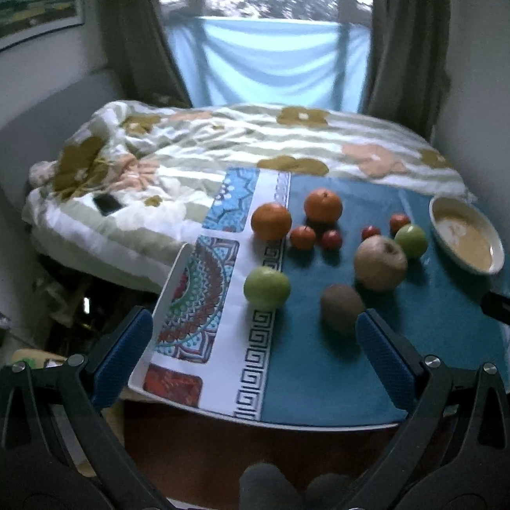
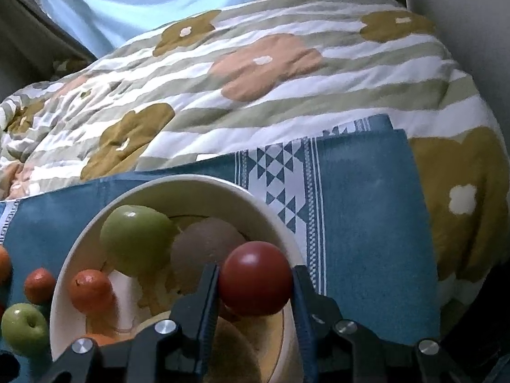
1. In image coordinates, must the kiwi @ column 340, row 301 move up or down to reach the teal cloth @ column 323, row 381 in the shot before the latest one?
Down.
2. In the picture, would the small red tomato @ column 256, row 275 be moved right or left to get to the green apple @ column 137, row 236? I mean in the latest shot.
Left.
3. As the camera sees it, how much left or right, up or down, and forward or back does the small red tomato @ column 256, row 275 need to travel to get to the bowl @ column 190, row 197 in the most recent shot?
Left by 4.7 cm, up by 3.1 cm, forward by 9.5 cm.
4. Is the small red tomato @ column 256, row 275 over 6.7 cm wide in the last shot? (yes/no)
No.
